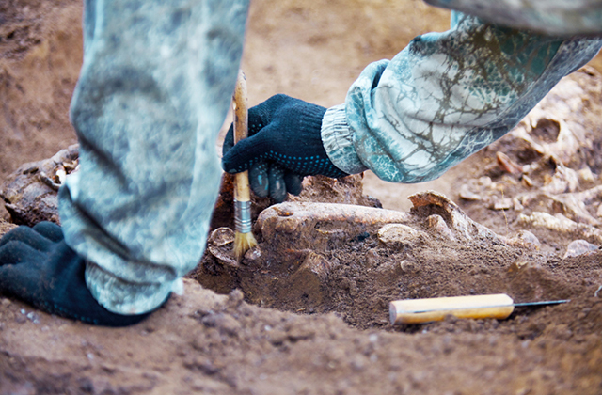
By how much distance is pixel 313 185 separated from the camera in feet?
8.12

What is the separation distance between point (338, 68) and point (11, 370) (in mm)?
5102

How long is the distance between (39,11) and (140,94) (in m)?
3.84

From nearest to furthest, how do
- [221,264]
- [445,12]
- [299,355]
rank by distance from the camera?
[299,355], [221,264], [445,12]

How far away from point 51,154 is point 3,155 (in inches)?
13.0

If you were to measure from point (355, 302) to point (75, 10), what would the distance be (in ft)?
12.9

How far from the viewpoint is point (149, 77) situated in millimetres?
942

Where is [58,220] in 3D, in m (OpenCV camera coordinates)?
(-1.22, 0.12, 2.17)

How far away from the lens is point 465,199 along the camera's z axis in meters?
3.64

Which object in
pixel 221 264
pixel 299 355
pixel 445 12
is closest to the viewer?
pixel 299 355

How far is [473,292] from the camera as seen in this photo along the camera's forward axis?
146 cm

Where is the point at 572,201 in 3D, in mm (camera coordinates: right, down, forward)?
(2029, 32, 3219)

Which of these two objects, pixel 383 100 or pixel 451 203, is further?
pixel 451 203

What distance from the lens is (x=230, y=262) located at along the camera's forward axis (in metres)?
2.02

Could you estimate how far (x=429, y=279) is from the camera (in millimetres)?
1615

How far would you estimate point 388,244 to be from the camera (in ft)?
6.52

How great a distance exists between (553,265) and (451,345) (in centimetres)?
91

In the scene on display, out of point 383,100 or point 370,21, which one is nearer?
point 383,100

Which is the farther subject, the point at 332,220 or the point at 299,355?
the point at 332,220

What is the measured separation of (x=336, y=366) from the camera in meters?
1.02

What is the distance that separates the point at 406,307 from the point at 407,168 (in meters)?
0.57

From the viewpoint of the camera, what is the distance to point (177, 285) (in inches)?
54.5

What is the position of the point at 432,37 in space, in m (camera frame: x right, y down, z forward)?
(0.46, -0.56, 1.49)
